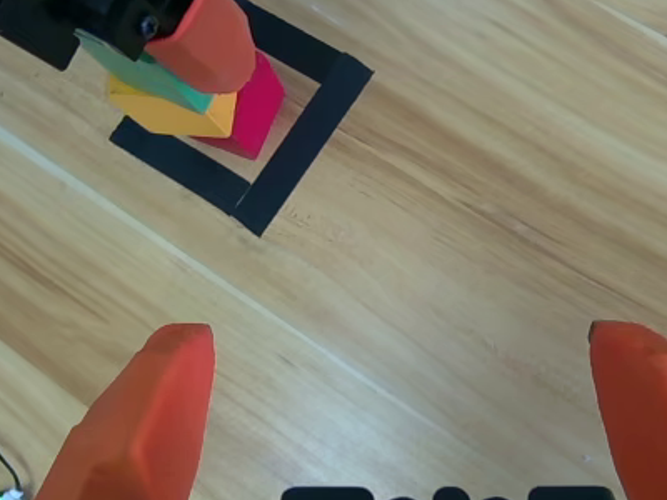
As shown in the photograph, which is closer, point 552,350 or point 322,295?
point 552,350

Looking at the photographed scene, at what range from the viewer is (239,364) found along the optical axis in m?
0.320

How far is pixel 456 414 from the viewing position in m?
0.295

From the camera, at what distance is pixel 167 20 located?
7.51 inches

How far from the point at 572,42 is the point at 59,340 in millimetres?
299

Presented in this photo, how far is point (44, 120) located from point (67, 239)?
0.069 m

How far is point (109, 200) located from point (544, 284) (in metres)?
0.226

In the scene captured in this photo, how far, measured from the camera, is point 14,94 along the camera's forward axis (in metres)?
0.378

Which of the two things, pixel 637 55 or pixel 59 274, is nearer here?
pixel 637 55

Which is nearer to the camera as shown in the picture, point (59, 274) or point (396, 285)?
point (396, 285)

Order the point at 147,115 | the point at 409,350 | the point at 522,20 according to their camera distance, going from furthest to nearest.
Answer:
the point at 522,20 → the point at 409,350 → the point at 147,115

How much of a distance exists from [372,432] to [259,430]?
0.055m

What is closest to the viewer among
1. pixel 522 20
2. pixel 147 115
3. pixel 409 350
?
pixel 147 115

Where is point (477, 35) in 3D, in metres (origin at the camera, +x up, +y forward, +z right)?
(0.107, 0.333, 0.073)

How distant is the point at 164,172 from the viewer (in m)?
0.350

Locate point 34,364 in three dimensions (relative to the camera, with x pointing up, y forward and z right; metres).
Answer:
(-0.059, 0.341, -0.153)

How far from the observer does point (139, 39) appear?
0.187 m

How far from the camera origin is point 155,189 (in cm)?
34.9

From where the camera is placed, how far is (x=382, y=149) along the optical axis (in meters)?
0.330

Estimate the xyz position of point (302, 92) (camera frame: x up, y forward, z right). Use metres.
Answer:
(0.080, 0.345, -0.015)

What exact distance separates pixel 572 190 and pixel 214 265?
0.179 metres

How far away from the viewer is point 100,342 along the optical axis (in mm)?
336

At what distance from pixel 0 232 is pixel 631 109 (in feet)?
1.080
